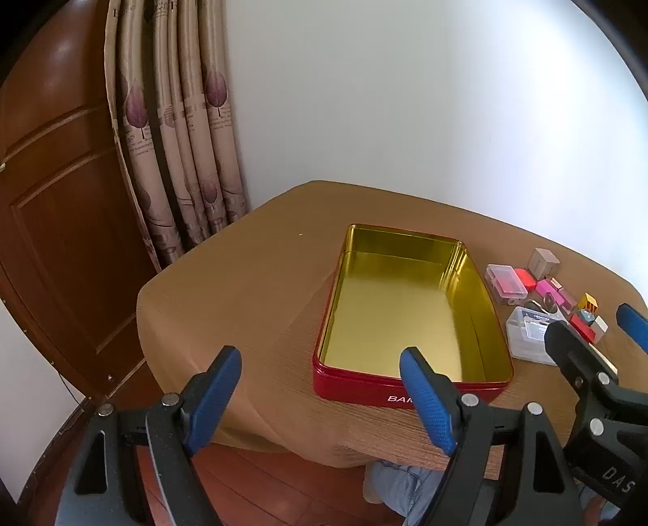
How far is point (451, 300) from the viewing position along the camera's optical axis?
1.036 feet

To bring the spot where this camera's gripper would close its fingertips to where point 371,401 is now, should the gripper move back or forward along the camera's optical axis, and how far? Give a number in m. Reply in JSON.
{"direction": "forward", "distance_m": 0.071}

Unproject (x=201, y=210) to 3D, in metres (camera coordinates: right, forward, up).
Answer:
(-0.431, 0.821, 0.243)

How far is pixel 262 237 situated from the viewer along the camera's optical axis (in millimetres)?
465

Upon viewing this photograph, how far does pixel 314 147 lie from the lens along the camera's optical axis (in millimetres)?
676

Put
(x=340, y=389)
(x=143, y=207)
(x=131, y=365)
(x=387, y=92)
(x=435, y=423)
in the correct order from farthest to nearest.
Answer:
(x=131, y=365) → (x=143, y=207) → (x=387, y=92) → (x=340, y=389) → (x=435, y=423)

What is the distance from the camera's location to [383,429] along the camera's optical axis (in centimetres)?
19.5

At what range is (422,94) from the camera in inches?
17.09

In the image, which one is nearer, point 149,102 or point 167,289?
point 167,289

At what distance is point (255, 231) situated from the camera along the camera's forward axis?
0.485 metres

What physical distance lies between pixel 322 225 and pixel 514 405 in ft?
1.462

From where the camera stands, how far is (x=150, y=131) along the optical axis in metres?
0.537

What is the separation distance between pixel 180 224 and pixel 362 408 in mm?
841

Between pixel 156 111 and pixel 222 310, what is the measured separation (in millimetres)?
720

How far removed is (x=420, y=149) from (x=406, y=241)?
0.336 m

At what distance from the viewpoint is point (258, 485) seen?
547 millimetres

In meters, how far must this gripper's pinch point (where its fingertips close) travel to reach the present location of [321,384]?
0.086

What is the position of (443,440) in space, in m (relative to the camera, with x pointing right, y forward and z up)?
(0.041, 0.061, -0.055)

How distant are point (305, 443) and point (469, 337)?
0.227 metres

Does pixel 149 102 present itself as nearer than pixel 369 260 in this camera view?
No

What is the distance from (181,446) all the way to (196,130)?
0.898m

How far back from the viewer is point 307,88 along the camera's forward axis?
0.559 meters

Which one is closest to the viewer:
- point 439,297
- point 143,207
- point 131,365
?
point 439,297

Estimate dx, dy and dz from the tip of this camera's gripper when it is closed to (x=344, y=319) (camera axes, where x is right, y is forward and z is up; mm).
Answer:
(31, 171, -18)

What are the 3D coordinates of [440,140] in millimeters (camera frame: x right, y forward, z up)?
(296, 485, 331)

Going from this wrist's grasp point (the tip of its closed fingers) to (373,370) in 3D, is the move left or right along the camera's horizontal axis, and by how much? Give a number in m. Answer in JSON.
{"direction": "right", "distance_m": 0.057}
